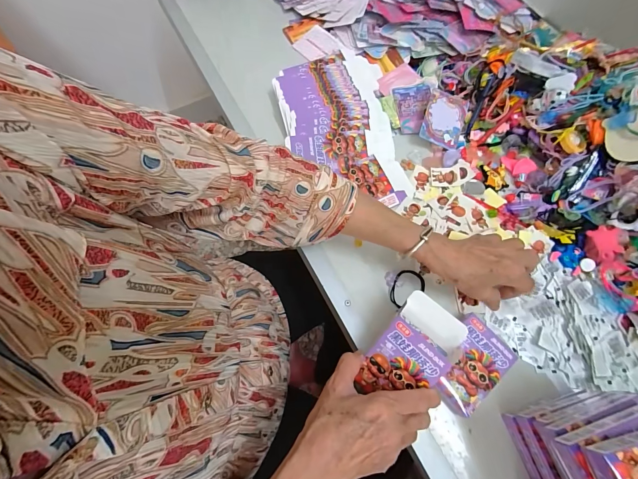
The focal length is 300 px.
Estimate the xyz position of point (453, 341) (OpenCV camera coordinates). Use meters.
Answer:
(0.133, 0.101, 0.297)

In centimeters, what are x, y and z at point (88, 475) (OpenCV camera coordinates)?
(-13.0, 13.3, 16.9)

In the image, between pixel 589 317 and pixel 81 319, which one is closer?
pixel 81 319

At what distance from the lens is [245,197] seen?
0.925 feet

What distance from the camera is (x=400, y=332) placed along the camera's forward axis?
309mm

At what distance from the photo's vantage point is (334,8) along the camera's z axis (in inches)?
22.63

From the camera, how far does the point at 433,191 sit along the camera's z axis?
43.9 centimetres

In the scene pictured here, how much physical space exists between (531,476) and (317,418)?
23.6 cm

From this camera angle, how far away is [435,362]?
0.947 feet

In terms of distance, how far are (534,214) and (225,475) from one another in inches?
19.74

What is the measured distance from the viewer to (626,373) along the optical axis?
1.125 ft

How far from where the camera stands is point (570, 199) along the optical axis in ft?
1.319

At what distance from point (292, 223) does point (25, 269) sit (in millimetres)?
218

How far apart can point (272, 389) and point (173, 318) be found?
0.208 meters

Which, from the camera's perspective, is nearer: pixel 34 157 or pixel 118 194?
pixel 34 157

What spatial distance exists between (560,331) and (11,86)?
51.5 centimetres

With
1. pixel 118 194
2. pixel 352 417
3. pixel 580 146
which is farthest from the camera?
pixel 580 146

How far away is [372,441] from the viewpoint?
25.8cm

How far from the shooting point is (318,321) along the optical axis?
0.570 m

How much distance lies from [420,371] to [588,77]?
45.4cm

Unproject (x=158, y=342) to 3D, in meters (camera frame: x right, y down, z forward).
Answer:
(-0.114, 0.074, 0.215)

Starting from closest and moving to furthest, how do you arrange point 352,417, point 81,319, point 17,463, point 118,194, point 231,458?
point 17,463 → point 81,319 → point 118,194 → point 352,417 → point 231,458
